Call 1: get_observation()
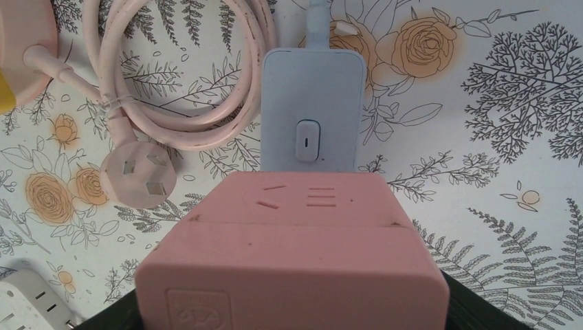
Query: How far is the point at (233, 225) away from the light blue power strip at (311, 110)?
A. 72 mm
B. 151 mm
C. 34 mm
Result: A.
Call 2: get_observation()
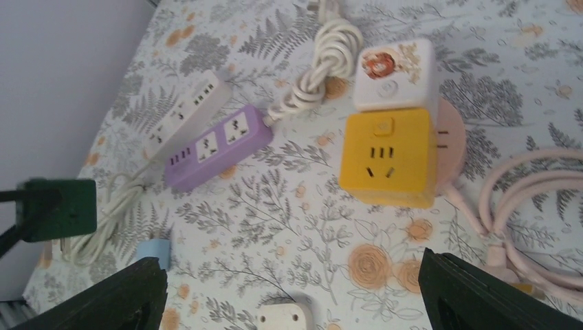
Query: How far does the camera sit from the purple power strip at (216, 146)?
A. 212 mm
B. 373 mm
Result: B.
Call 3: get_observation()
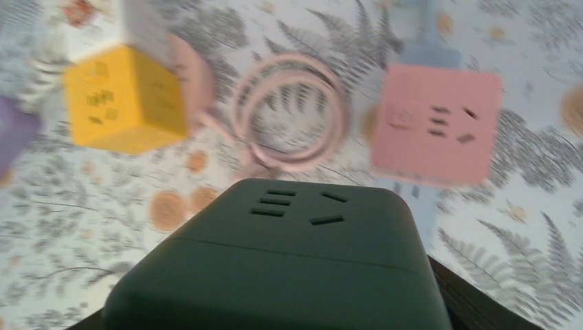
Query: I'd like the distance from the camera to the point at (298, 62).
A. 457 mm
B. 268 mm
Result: B.
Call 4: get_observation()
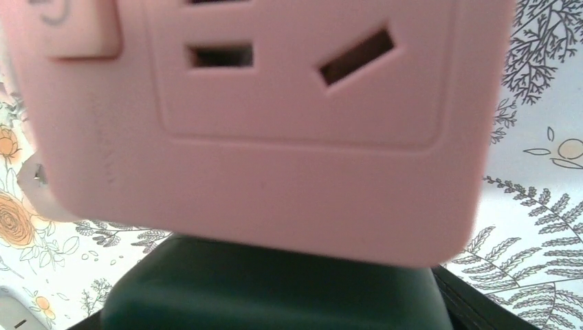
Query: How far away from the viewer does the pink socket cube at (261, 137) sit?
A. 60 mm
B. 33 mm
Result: B.
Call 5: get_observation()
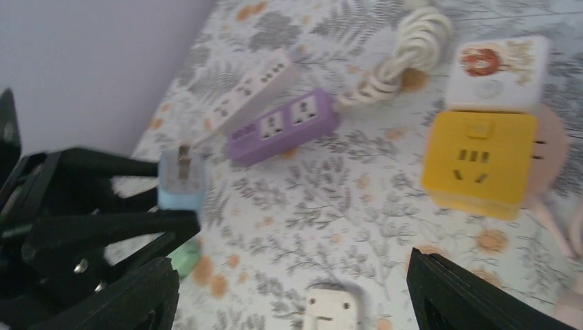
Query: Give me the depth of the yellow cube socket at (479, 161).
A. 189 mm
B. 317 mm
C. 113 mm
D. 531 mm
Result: A.
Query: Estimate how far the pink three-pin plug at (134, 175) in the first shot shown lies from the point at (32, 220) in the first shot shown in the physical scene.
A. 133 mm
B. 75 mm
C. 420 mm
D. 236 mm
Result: A.
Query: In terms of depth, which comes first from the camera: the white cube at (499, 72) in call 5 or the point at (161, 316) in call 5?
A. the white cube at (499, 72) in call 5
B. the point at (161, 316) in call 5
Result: B.
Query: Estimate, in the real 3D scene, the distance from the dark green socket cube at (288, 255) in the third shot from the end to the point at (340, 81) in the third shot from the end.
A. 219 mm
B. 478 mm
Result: A.
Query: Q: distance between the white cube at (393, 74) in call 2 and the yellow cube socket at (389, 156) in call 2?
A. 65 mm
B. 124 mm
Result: A.
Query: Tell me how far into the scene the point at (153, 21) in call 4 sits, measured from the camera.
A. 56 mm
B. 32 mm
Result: B.
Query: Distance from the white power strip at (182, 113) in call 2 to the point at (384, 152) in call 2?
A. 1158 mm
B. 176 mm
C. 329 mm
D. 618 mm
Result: C.
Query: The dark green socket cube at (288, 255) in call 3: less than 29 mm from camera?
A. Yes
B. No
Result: B.
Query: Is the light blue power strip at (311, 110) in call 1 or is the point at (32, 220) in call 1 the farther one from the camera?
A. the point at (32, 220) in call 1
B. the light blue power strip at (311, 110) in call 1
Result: A.
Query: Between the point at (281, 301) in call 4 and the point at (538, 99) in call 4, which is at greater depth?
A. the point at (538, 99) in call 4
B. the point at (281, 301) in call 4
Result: A.
